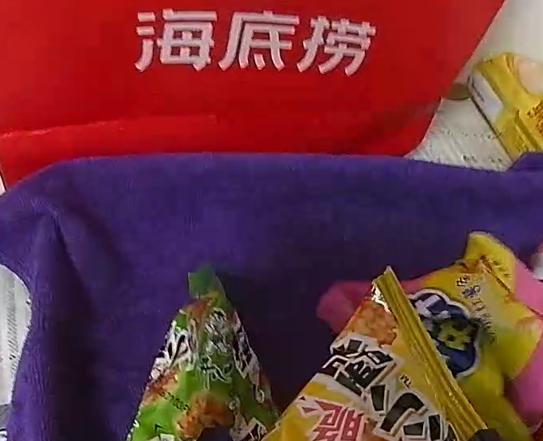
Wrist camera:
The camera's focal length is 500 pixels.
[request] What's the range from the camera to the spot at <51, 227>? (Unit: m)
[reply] 0.183
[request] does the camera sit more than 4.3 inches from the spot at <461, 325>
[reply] Yes
